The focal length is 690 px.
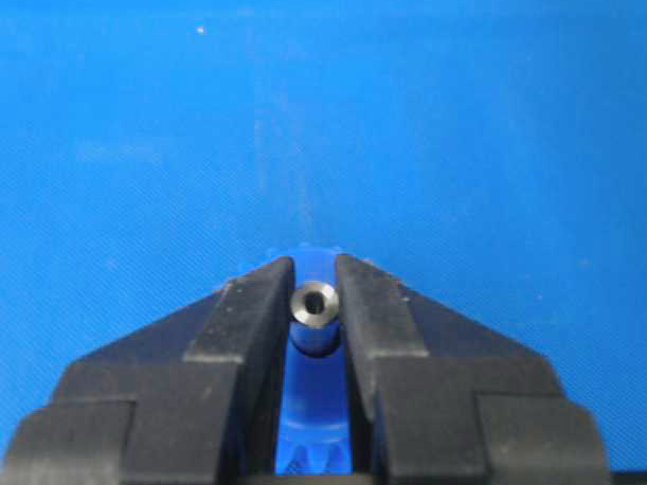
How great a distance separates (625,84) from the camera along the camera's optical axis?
287mm

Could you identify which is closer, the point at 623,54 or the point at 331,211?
the point at 331,211

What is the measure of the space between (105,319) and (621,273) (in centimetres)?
17.7

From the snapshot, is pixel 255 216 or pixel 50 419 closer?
pixel 50 419

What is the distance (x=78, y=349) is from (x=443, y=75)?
0.172 m

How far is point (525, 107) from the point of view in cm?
27.5

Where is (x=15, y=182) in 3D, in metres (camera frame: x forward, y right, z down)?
(0.234, -0.105, -0.020)

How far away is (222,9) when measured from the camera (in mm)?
280

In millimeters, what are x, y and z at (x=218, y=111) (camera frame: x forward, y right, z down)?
(257, -39, -49)

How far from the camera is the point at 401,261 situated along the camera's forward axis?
9.35 inches

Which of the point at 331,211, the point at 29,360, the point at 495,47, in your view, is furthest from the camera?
the point at 495,47

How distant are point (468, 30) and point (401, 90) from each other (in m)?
0.046

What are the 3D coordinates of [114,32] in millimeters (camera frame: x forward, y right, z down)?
(268, -81, -82)

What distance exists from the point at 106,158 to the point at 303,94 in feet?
0.254

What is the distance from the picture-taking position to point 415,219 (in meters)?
0.246

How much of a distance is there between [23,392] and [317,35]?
17.3 cm

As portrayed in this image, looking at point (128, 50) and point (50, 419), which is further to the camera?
point (128, 50)

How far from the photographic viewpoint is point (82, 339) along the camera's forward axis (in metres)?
0.212

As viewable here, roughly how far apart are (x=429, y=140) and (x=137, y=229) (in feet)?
0.370

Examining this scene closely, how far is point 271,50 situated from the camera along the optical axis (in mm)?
273

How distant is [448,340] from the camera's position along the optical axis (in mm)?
94

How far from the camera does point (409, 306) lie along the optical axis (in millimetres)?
111

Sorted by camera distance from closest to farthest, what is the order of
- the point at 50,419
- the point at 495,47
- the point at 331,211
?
the point at 50,419 → the point at 331,211 → the point at 495,47
